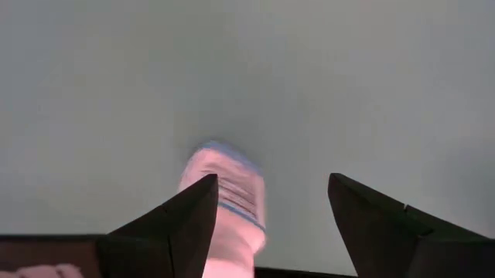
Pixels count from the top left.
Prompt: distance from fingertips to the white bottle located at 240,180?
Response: 7.6cm

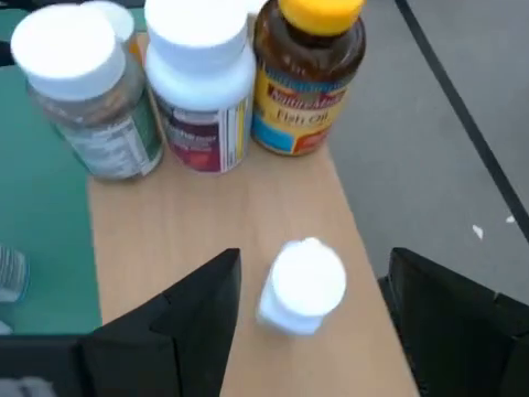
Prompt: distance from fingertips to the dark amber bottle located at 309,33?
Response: 14.8cm

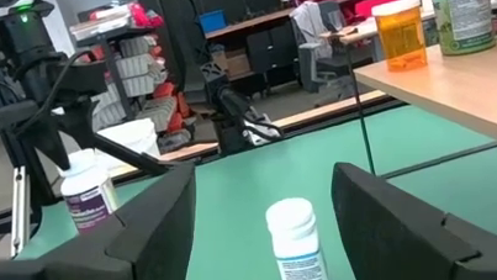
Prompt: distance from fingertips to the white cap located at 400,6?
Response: 34.3cm

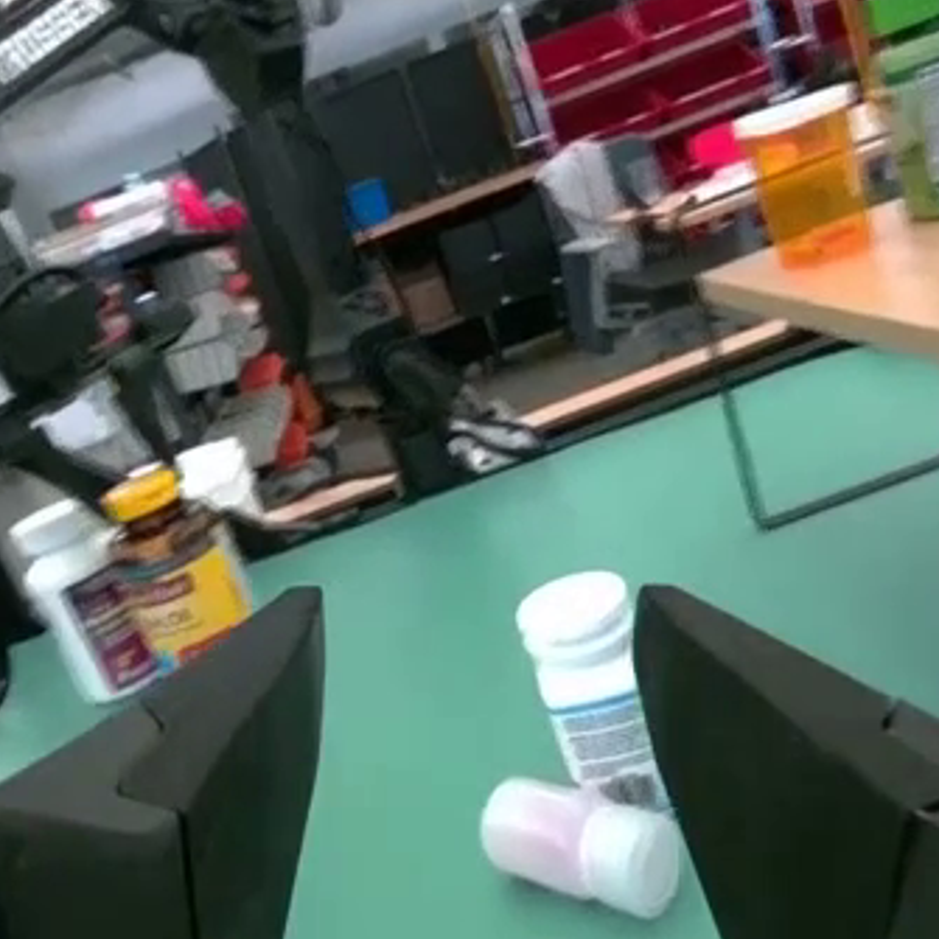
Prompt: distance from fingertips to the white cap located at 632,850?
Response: 21.4cm

